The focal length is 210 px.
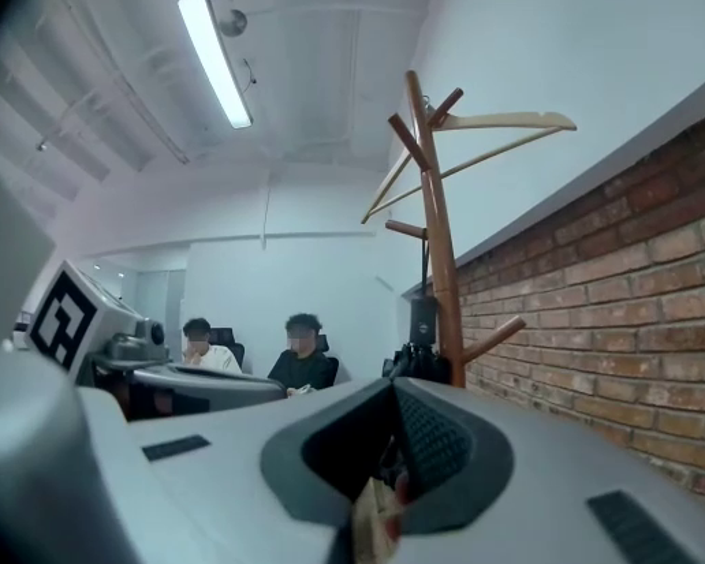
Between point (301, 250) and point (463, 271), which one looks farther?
point (301, 250)

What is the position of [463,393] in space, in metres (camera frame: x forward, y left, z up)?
(0.079, -0.049, -0.053)

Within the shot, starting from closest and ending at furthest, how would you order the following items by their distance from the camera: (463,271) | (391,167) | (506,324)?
(506,324), (463,271), (391,167)

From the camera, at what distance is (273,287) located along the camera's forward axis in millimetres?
2140

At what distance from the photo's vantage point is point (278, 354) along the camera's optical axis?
199.4cm

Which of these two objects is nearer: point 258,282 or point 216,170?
point 258,282

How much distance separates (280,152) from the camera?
2.363 m

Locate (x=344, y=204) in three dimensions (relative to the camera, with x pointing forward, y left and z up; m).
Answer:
(2.315, 0.103, 0.900)

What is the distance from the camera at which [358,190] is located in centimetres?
235.6

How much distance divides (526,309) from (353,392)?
727 mm

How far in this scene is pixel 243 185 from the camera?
239.7 centimetres

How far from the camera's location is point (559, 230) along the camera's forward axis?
38.5 centimetres

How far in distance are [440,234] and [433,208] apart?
41 millimetres

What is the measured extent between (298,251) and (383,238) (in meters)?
0.934

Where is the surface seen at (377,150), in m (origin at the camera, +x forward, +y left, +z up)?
(2.263, -0.266, 1.617)

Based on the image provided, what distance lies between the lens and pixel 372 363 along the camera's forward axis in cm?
195.5

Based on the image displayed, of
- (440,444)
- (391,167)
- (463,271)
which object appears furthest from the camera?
(391,167)

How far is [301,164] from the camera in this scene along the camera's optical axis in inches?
96.42

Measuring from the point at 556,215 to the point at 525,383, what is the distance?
569 millimetres

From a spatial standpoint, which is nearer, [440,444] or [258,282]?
[440,444]

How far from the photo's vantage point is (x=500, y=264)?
2.194ft

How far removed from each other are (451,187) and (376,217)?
1.531 meters

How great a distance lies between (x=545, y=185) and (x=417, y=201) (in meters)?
1.025
